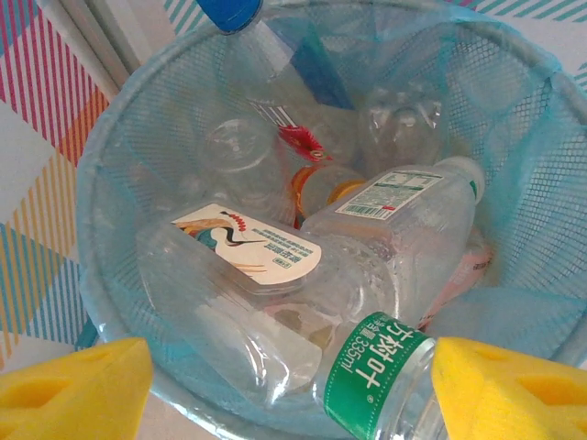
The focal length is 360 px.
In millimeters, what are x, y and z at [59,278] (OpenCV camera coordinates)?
(-256, 64, 399)

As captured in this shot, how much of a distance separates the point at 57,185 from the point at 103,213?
0.750 ft

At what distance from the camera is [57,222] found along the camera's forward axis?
14.96 inches

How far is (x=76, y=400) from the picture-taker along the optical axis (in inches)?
2.48

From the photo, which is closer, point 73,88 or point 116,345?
point 116,345

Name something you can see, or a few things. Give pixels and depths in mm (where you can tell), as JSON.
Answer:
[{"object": "crane label", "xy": [246, 246]}, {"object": "blue cap", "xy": [228, 11]}, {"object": "green label", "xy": [371, 374]}, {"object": "light-blue bag", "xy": [99, 197], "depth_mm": 192}]

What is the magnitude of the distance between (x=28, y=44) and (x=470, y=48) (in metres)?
0.35

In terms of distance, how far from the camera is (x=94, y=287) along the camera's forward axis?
175 millimetres

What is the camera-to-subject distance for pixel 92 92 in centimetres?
38.8

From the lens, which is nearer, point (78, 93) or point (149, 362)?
point (149, 362)

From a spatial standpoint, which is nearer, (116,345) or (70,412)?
(70,412)

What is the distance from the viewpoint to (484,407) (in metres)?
0.07

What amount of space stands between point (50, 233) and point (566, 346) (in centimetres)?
43.2

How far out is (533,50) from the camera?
19.3cm

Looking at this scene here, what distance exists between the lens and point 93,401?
6.7 centimetres

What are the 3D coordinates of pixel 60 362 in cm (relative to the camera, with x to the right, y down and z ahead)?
(-4.8, 3.0, 7.6)

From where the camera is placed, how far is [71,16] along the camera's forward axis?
0.33 meters
